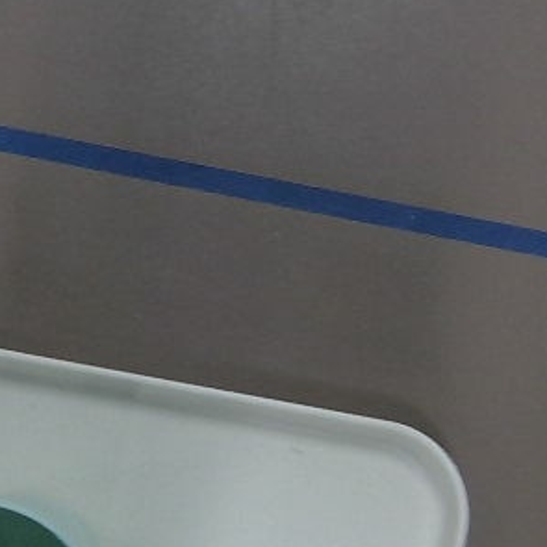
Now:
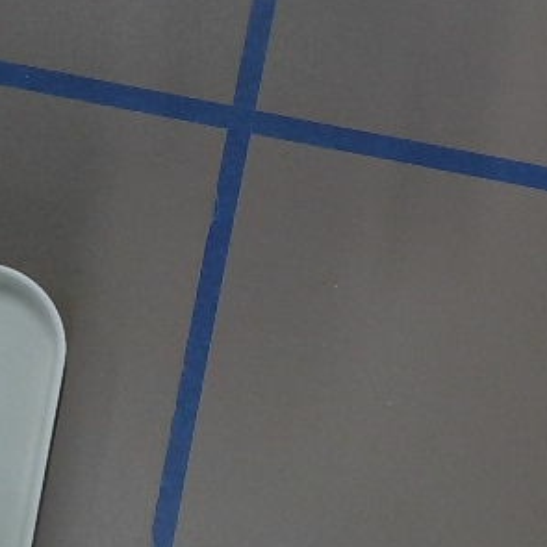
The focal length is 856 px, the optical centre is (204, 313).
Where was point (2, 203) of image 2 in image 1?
[383, 352]
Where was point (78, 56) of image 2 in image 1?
[465, 195]
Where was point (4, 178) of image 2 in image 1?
[385, 325]
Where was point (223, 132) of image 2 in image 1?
out of view
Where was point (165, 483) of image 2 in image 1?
out of view
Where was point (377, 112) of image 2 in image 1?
out of view
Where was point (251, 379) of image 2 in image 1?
out of view
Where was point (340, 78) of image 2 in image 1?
out of view
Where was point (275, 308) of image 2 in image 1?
out of view
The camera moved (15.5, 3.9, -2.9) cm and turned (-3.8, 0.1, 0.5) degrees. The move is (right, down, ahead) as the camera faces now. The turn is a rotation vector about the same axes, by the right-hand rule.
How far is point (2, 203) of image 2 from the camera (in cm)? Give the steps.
Match in image 1: (383, 352)
Lens distortion: small
With the camera's turn undone = (383, 352) rotated by (3.8, -0.1, -0.5) degrees = (381, 294)
Shift in x = 381 - 2 = 379 px
Pixels from centre = 381 - 204 = 177 px
Depth = (focal length * move right - pixels from centre * move ahead) / shift = (856 * 15.5 - 177 * (-2.9)) / 379 = (13268 - (-513.3)) / 379 = 13781.3 / 379 = 36.4 cm
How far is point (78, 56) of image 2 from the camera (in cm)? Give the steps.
Match in image 1: (465, 195)
Lens distortion: small
With the camera's turn undone = (465, 195) rotated by (3.8, -0.1, -0.5) degrees = (465, 134)
Shift in x = 465 - 78 = 387 px
Pixels from centre = 465 - 204 = 261 px
Depth = (focal length * move right - pixels from centre * move ahead) / shift = (856 * 15.5 - 261 * (-2.9)) / 387 = (13268 - (-756.9)) / 387 = 14024.9 / 387 = 36.2 cm
